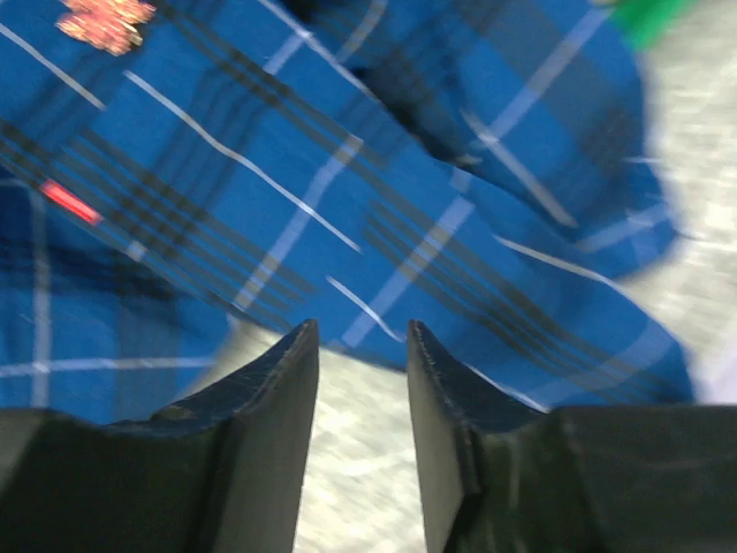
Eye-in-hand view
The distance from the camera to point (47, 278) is 250 millimeters.
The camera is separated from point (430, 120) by 276 millimeters.
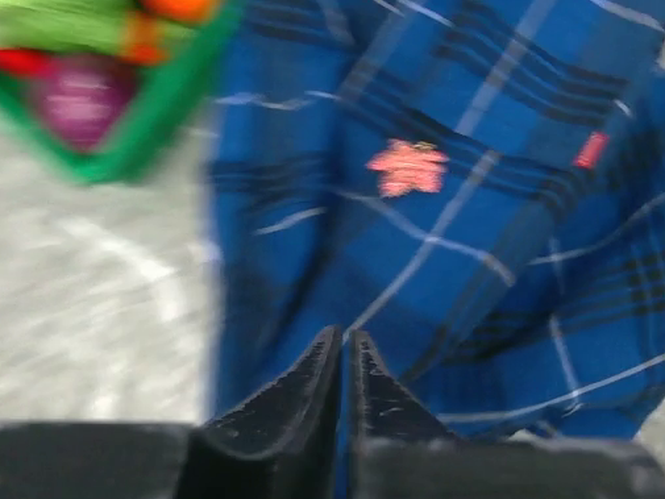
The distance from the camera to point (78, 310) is 407 millimeters.
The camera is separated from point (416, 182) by 317 millimeters.
